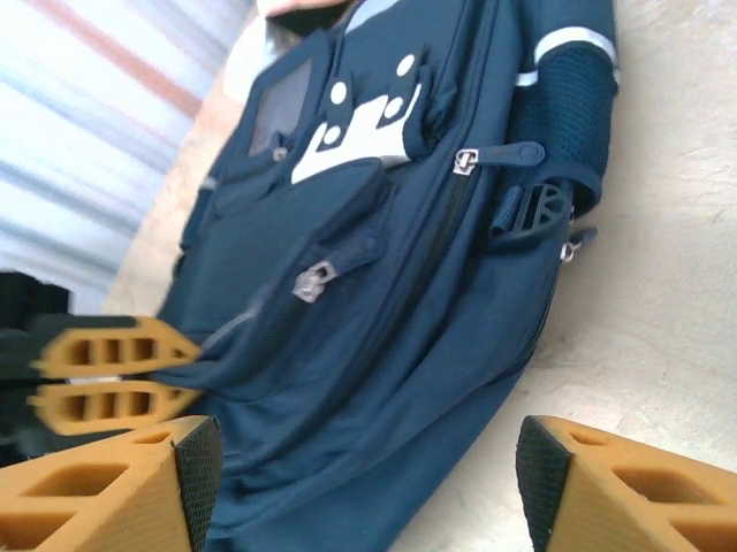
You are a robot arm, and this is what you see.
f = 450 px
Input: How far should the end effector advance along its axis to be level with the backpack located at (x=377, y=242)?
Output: 122 mm.
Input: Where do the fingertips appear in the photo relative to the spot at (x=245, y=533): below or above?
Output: Above.
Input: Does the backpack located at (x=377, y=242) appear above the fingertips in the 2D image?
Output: Yes.
